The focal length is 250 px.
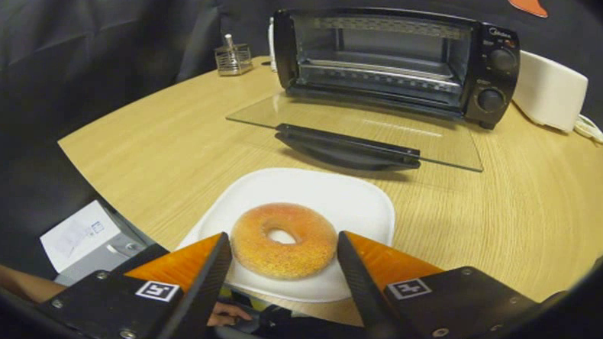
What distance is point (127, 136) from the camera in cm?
37.6

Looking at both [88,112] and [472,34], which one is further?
[88,112]

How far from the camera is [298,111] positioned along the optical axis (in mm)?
383

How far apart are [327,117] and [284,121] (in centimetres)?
6.6

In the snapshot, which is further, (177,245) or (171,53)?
(171,53)

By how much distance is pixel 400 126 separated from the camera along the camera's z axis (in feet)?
1.081

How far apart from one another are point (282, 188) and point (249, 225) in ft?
0.250

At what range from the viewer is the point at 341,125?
13.57 inches

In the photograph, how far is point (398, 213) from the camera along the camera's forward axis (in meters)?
0.205

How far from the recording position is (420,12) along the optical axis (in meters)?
0.235

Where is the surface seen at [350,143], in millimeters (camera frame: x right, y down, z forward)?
(45, -27, 224)

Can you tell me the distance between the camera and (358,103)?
14.45 inches

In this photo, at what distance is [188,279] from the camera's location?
0.303ft

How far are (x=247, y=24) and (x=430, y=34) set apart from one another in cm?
87.0

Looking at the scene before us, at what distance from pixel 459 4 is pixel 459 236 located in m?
0.797

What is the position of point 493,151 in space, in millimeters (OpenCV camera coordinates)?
(259, -21, 262)

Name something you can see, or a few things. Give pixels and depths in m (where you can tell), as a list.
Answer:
- grey box (83, 241)
- black toaster oven (400, 62): 0.432 m
- golden ring-shaped donut (284, 240)
- small clear holder (233, 58)
- white appliance (549, 90)
- round wooden table (537, 203)

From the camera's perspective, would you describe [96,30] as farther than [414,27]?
Yes
